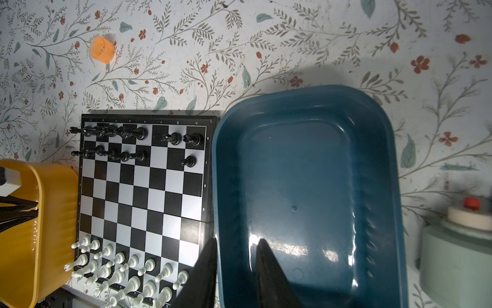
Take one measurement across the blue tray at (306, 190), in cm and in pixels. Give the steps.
Real size ≈ 16.4 cm
Edge pixels: (214, 206), (399, 194)
Apparent size = √((399 - 214)² + (206 - 194)²) = 185 px
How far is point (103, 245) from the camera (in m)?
0.305
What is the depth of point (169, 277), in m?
0.262
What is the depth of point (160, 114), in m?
0.291
